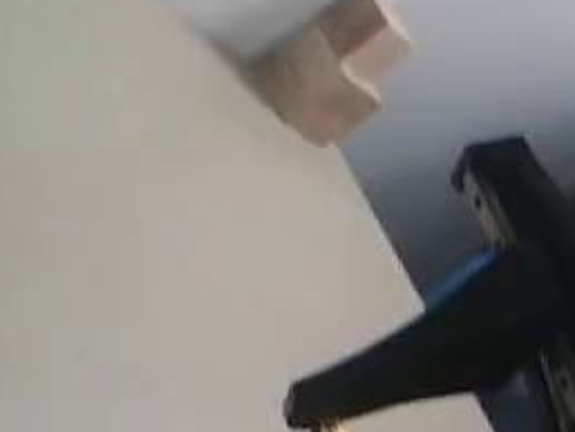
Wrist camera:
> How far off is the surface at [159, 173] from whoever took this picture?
72.7 cm
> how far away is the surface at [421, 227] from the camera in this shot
148.5 cm
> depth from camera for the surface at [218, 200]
78.2 cm
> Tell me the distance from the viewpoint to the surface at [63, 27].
74.5 cm
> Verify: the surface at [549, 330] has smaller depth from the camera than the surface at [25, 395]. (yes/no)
yes
